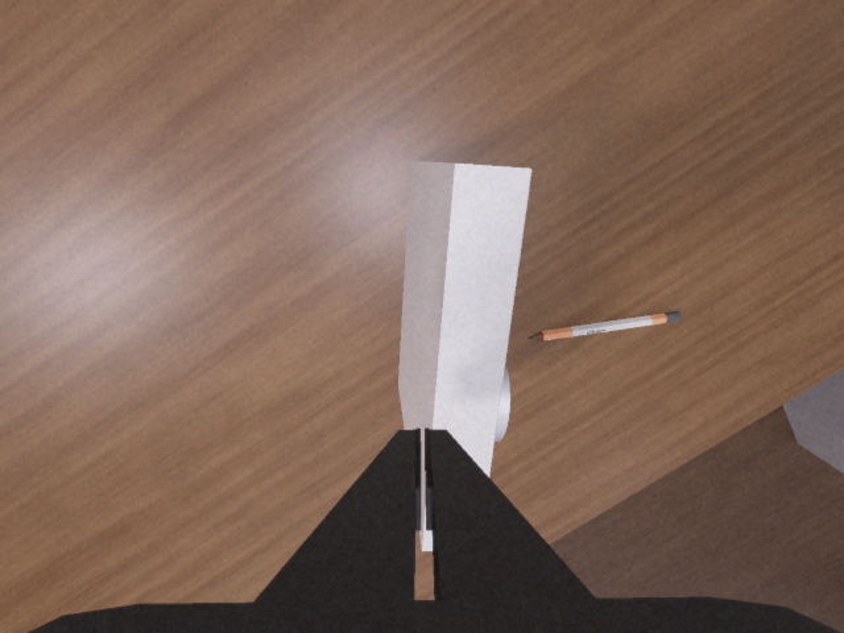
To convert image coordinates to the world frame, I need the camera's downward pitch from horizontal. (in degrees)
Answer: 70 degrees.
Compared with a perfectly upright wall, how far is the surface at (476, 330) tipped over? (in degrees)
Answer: 90 degrees.
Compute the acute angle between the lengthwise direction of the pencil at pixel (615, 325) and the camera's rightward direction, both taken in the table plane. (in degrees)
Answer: 6 degrees.
